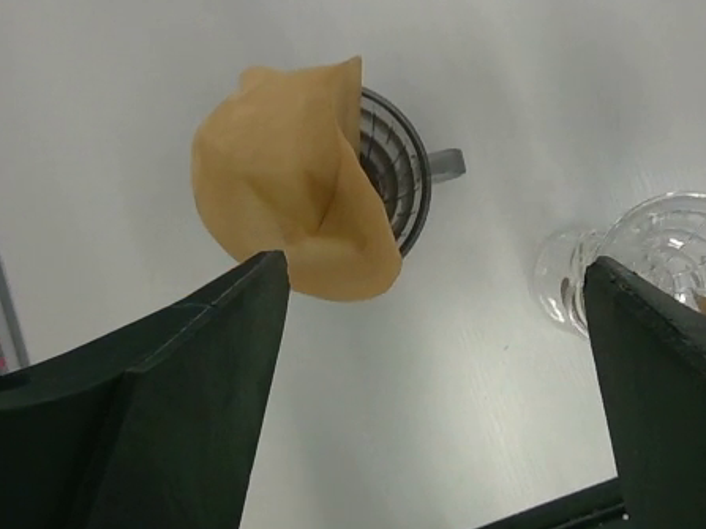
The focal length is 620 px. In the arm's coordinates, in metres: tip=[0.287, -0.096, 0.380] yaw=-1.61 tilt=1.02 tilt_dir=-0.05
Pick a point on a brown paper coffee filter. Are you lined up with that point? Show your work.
Brown paper coffee filter: pixel (281, 183)
Going straight down, the gripper lands at: (429, 284)
Error right in the picture: about -0.077 m
Error up in the picture: about 0.049 m
Picture right, in the arm's axes = (cos(yaw), sin(yaw)) = (cos(-1.61), sin(-1.61)) = (-0.039, -0.999)
Picture up, in the arm's axes = (-sin(yaw), cos(yaw)) = (0.999, -0.039)
Move = error right * picture right + error up * picture up = -0.077 * (-0.039, -0.999) + 0.049 * (0.999, -0.039) = (0.052, 0.075) m
Goal = tip + move = (0.287, -0.096) + (0.052, 0.075) = (0.339, -0.021) m
Length of the move = sqrt(0.052^2 + 0.075^2) = 0.091 m
Lined up (within 0.02 m)? 0.091 >= 0.02, so no
